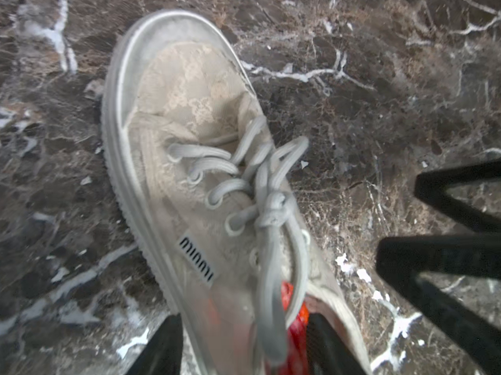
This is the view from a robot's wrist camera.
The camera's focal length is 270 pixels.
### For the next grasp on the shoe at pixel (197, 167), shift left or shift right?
left

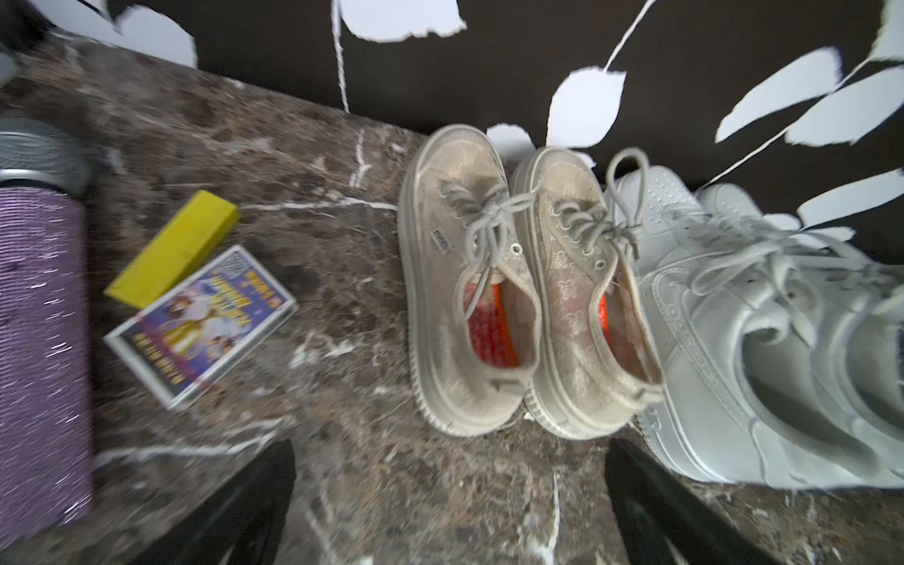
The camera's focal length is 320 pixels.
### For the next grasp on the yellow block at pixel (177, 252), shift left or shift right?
left

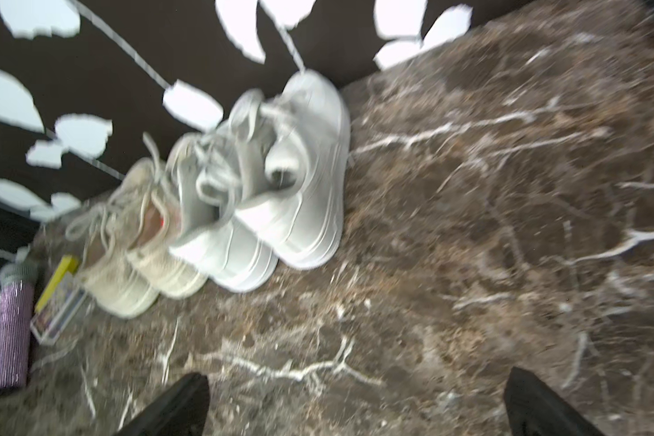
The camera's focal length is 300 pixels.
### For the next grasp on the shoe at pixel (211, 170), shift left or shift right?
left

